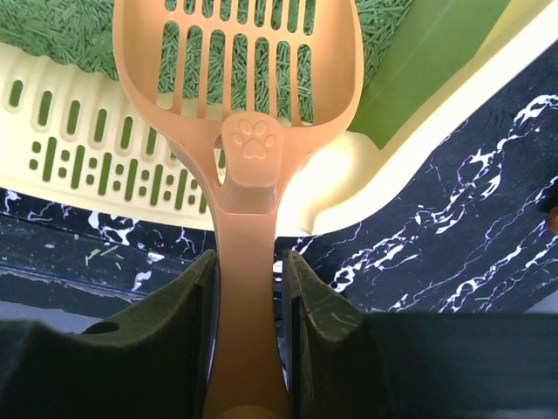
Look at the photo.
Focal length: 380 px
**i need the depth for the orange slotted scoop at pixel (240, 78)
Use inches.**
6.8

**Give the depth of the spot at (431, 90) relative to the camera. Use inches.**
7.3

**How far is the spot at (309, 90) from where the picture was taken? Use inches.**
7.1

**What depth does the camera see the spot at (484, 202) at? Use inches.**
14.1

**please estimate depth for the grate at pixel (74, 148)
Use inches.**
7.0

